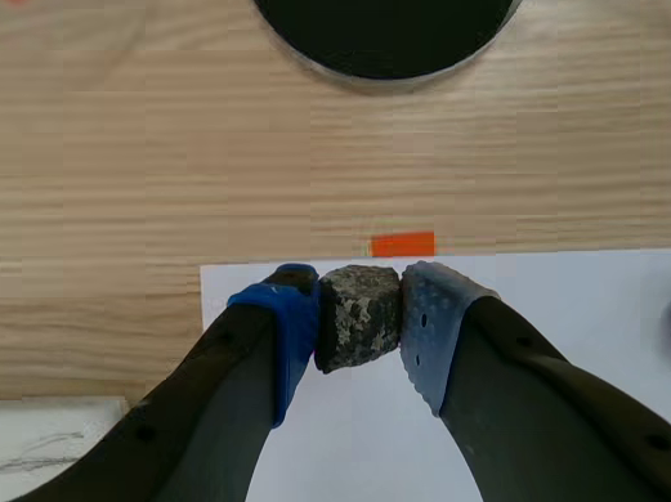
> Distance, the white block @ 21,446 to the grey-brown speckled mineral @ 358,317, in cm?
11.1
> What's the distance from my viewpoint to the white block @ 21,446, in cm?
15.4
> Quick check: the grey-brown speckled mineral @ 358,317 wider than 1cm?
yes
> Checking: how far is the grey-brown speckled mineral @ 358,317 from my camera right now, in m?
0.138
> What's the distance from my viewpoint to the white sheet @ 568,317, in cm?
16.0
